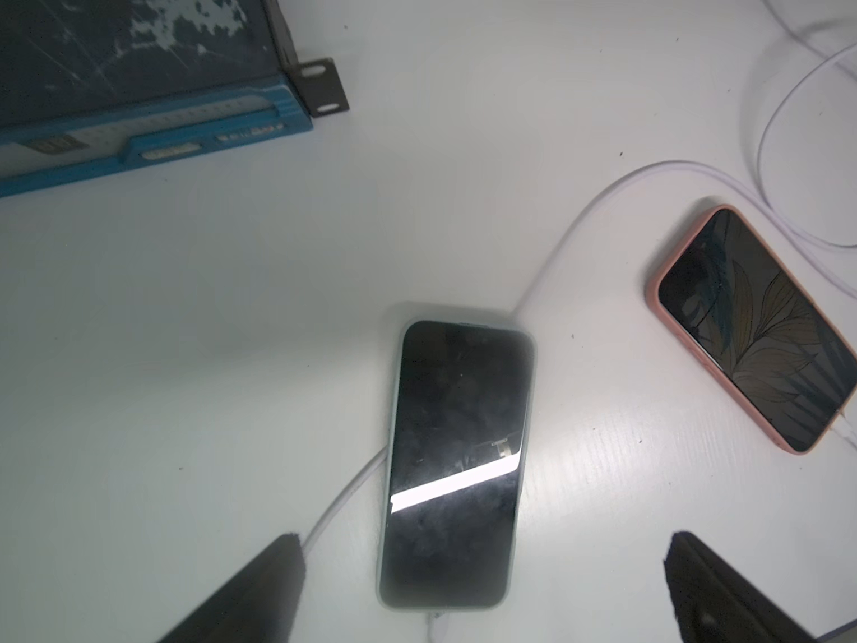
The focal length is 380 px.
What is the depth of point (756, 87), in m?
0.232
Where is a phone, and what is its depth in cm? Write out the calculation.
Location: (725, 297)
Edge pixels: (679, 244), (837, 414)
Size in pixels = √((837 - 679)² + (414 - 244)²) = 232 px
True size ≈ 14.8 cm
Depth = focal length × true size / size in pixels = 380 × 14.8 / 232 = 24.2 cm
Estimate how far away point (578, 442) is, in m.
0.223
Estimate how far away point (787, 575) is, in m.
0.249
